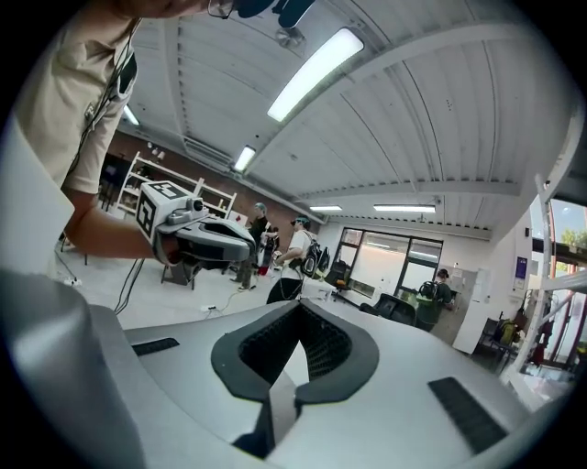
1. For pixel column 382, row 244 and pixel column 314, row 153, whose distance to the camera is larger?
Pixel column 382, row 244
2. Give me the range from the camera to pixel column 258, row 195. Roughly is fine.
4.7 m
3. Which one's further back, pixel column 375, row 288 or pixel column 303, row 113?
Pixel column 375, row 288
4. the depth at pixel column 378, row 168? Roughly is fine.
2.1 m
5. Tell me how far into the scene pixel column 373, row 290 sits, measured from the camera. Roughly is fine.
4.0 m
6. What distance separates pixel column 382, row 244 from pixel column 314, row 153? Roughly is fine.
3.6 m
